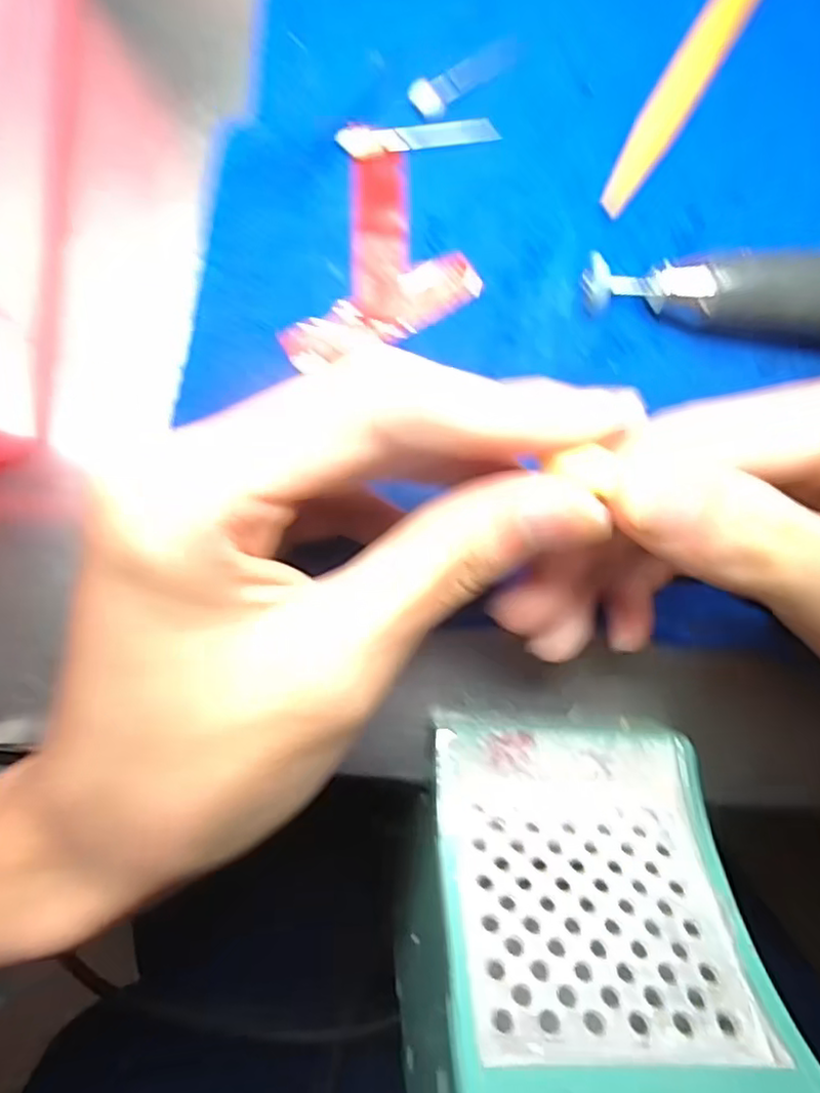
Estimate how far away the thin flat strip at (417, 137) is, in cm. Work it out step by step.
Endpoints: (336, 144), (500, 135)
True span ≈ 4.9 cm
Span in pixels = √((500 − 336)² + (144 − 135)²) = 164 px
Focal length ≈ 660 px
Depth = focal length × true span / span in pixels = 660 × 4.9 / 164 = 19.7 cm
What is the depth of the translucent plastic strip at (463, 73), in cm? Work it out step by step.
Endpoints: (410, 104), (520, 49)
True span ≈ 3.7 cm
Span in pixels = √((520 − 410)² + (104 − 49)²) = 123 px
Depth = focal length × true span / span in pixels = 660 × 3.7 / 123 = 19.9 cm
